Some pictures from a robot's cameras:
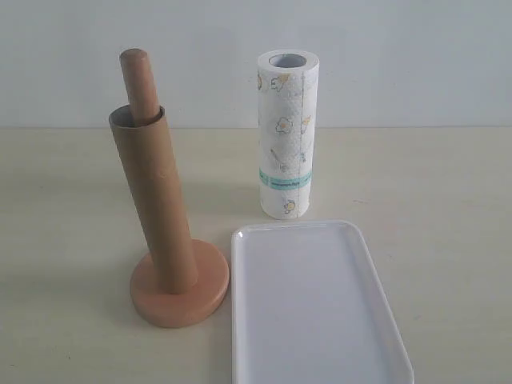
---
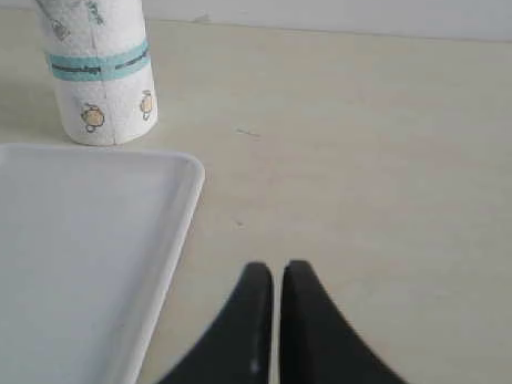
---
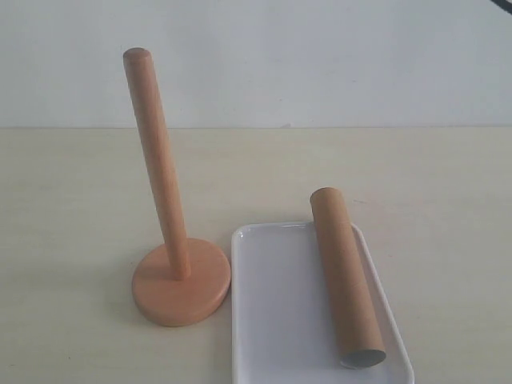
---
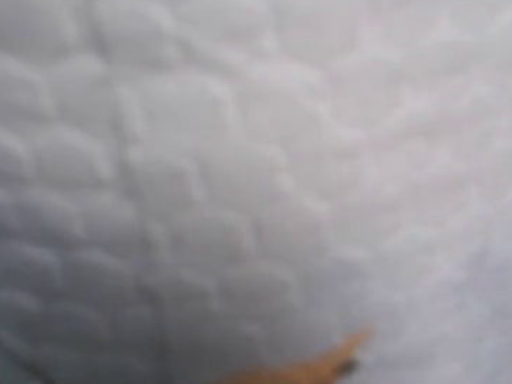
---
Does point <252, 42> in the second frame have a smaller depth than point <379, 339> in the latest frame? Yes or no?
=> no
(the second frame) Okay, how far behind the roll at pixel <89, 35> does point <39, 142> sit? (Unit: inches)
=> roughly 3 inches
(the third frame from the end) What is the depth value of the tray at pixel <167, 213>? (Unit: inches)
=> roughly 16 inches
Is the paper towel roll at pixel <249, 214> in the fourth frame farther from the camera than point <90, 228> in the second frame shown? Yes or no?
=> no
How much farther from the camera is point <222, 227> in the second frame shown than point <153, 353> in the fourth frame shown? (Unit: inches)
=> 13 inches
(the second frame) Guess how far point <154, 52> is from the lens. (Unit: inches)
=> roughly 25 inches
